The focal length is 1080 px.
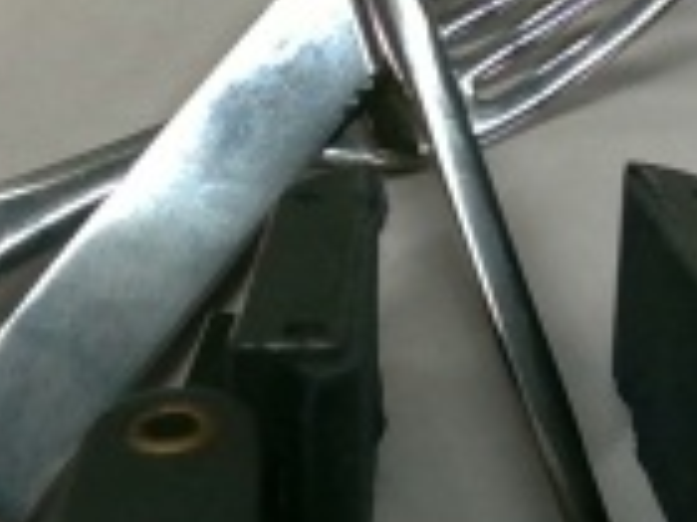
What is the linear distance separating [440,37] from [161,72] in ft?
0.107

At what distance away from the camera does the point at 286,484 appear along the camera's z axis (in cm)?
7.1

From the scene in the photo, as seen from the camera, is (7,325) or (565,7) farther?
(565,7)

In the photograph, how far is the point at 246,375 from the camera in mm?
71

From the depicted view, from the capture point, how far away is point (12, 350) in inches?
4.09

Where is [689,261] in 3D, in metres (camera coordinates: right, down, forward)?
(0.026, 0.000, 0.080)

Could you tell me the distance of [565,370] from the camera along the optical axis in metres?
0.113

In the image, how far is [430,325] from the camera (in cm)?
11.5

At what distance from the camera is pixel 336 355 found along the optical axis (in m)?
0.070

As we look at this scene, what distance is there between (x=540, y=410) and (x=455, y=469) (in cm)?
1.0

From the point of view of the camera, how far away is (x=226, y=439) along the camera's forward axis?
0.068m

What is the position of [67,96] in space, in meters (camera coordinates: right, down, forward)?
(-0.032, -0.019, 0.124)

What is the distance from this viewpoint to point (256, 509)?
0.062 metres

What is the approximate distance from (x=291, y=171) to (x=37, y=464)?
0.041 m

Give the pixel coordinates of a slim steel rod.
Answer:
[435,116]

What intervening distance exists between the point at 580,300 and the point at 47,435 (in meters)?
0.056
